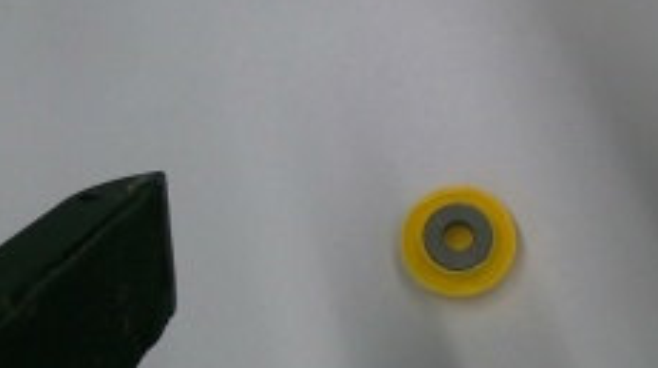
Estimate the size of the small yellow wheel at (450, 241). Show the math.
True size ~ 2.9 cm
Opposite edges: (403, 241), (517, 241)
Size in pixels = 517 - 403 = 114 px
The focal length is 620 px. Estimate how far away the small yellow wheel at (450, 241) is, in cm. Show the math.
Depth = focal length * true size / size in pixels = 620 * 2.9 / 114 = 15.8 cm
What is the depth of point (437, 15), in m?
0.20
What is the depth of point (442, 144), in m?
0.18
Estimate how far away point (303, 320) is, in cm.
15.9
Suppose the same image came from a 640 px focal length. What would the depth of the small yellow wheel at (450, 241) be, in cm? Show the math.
Depth = focal length * true size / size in pixels = 640 * 2.9 / 114 = 16.3 cm
